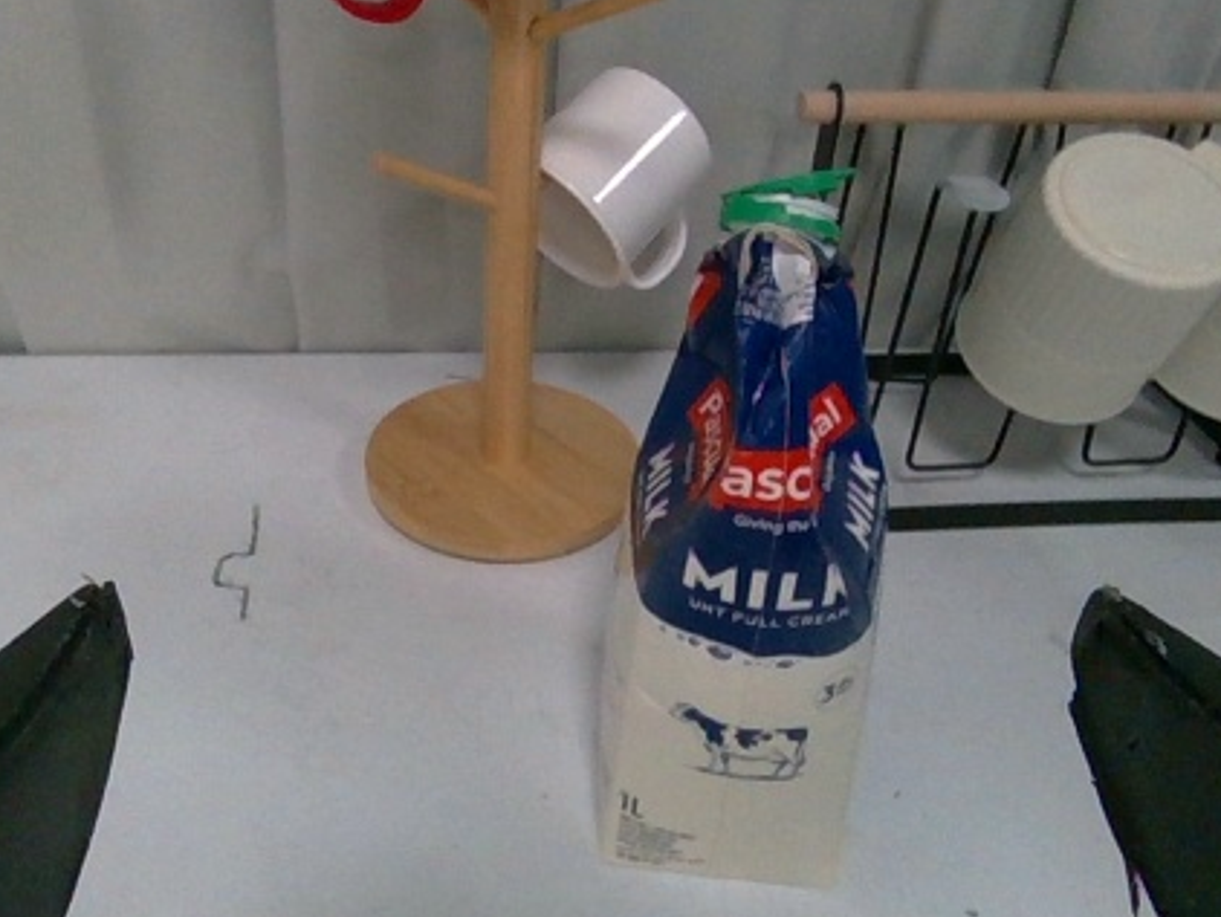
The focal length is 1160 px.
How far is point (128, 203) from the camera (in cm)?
55.7
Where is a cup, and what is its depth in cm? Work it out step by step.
Position in the image: (626, 148)
Endpoints: (590, 284), (645, 77)
Size in pixels = sqrt((645 - 590)^2 + (284 - 77)^2) = 214 px
Physical size: about 9.0 cm
Distance = focal length * physical size / size in pixels = 1160 * 9.0 / 214 = 48.8 cm
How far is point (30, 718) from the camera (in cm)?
8.1
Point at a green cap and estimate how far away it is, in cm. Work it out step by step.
Position in the image: (785, 203)
Endpoints: (731, 193), (831, 204)
Size in pixels = sqrt((831 - 731)^2 + (204 - 193)^2) = 101 px
Physical size: about 2.5 cm
Distance = focal length * physical size / size in pixels = 1160 * 2.5 / 101 = 28.7 cm
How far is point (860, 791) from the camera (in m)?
0.392
